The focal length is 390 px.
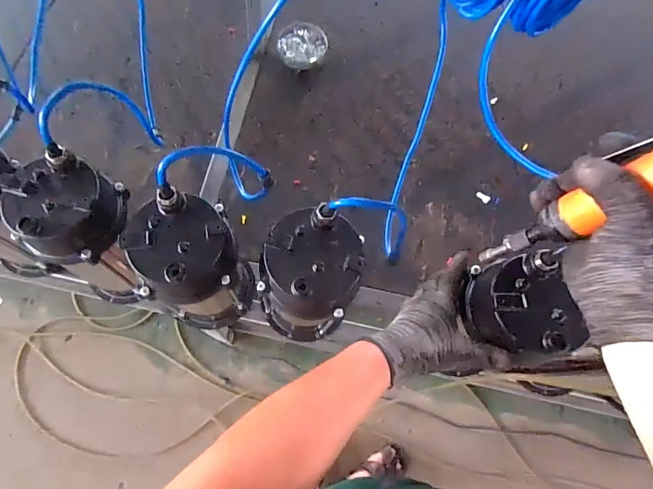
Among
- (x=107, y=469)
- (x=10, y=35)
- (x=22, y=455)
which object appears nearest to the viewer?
(x=10, y=35)

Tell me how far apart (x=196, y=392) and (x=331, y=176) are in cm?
101.7

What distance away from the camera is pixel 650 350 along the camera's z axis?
0.318 metres

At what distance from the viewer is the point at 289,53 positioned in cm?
81.2

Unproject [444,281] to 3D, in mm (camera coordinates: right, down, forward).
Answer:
(144, 46, 500)

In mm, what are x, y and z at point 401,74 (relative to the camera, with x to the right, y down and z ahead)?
(156, -364, 847)

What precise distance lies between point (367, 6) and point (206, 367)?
119.2 cm

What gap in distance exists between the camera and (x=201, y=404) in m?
1.353

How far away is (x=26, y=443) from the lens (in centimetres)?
117.3

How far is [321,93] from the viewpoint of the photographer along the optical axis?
0.815 metres

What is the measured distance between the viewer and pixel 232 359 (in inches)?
52.48

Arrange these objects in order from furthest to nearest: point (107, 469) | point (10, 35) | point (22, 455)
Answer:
point (107, 469), point (22, 455), point (10, 35)

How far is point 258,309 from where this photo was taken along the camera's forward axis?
639 millimetres

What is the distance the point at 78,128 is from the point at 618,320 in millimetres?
882

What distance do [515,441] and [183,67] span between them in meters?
1.507

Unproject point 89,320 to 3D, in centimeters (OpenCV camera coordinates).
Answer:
(-80.0, 25.5, 122.0)

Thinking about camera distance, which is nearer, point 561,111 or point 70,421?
point 561,111

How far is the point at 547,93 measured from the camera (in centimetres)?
83.8

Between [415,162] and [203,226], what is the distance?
19.52 inches

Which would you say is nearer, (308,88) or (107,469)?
(308,88)

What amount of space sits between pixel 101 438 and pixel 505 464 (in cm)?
136.7

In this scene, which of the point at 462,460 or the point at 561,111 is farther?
the point at 462,460

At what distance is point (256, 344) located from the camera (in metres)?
1.301
